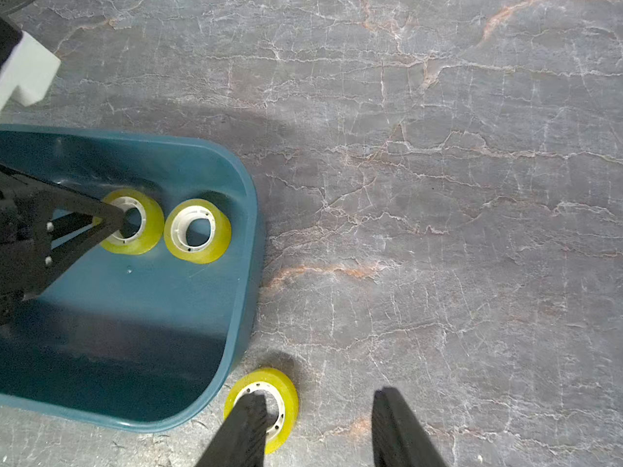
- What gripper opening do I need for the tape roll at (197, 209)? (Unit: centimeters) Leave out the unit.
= 5.1
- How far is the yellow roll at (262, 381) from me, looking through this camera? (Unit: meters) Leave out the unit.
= 0.224
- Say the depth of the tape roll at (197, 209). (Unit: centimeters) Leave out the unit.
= 25.8
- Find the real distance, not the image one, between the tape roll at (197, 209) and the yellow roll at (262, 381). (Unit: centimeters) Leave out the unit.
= 13.0
